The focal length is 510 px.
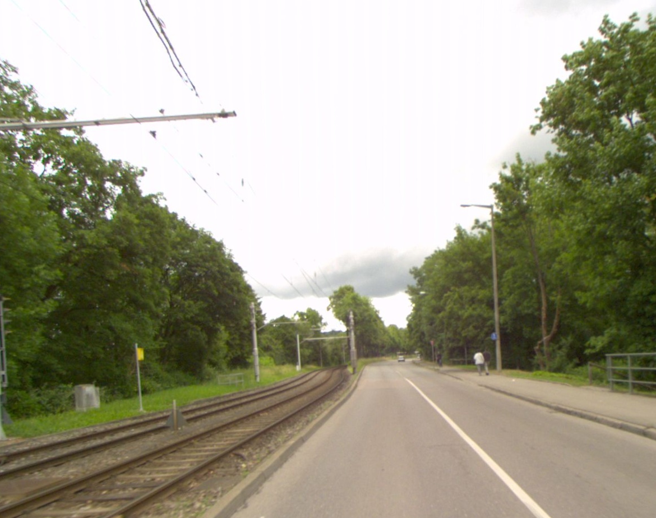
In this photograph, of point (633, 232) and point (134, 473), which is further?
point (633, 232)

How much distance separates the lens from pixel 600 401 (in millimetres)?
12494

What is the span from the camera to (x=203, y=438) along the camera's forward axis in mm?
11592

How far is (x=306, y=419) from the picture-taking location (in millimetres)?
14532

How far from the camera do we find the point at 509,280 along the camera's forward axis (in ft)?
130

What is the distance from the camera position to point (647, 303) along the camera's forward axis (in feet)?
63.2

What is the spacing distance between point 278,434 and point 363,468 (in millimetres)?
4940

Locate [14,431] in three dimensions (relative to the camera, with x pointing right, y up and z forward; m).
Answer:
(-8.15, -4.62, 13.95)

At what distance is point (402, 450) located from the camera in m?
8.43

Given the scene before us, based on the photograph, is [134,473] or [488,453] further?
[134,473]

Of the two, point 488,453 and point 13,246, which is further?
point 13,246

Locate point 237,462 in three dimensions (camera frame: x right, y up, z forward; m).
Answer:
(-1.51, -3.46, 8.44)

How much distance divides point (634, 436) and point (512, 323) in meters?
28.7

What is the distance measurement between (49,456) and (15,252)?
8826mm

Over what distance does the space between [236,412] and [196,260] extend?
58.3 feet

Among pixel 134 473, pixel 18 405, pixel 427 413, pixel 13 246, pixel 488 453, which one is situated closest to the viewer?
pixel 488 453

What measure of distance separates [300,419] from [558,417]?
7273 mm

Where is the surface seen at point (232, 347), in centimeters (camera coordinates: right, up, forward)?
(-1065, -1038, 6001)

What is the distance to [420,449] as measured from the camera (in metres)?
8.03

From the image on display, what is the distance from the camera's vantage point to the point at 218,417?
57.3 feet

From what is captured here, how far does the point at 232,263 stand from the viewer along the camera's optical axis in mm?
38594

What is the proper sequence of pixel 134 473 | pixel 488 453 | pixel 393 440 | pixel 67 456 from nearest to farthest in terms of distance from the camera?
1. pixel 488 453
2. pixel 134 473
3. pixel 393 440
4. pixel 67 456

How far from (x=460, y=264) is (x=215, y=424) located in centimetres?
3135
